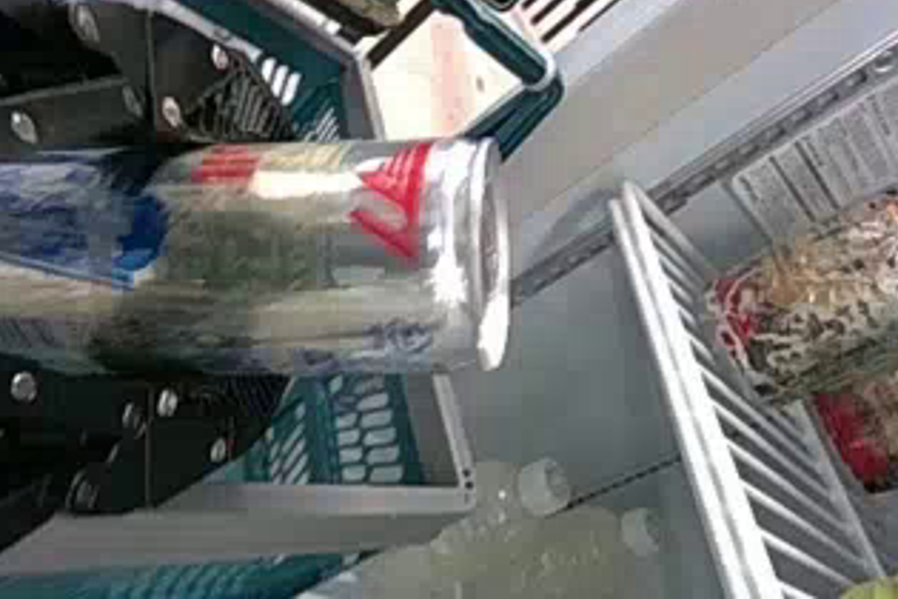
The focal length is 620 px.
- Estimate how far from the lens the lid near (543, 489) is. I need it in inches. Round it.
- Roughly 14 in.
- Estimate how far from the lens the can near (297, 258) is. I need it in inches. Round it.
- Roughly 5 in.
- Edge to edge, how wide is the lid near (543, 489)? I need it in inches. Round it.
- My estimate is 1 in.
- For the log: distance between the can near (297, 258) and the lid near (543, 489)? I need it in inches. Round it.
- Just about 11 in.
